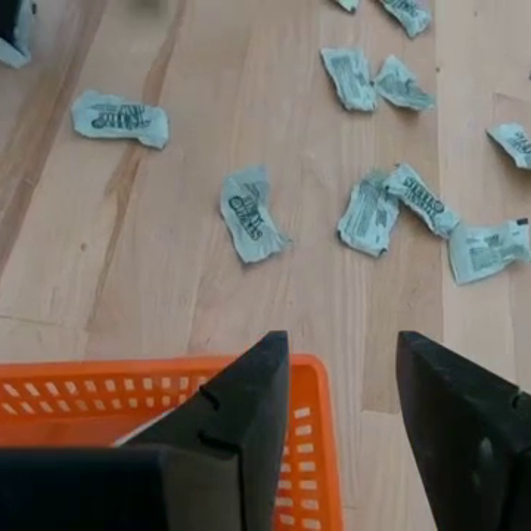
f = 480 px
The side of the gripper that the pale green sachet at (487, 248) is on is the right.
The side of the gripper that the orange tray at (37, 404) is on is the left.
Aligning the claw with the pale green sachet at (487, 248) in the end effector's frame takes 109 mm to the right and 37 mm down.
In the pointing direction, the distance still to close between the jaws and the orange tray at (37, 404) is 65 mm.
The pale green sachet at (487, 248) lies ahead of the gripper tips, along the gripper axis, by 187 mm.
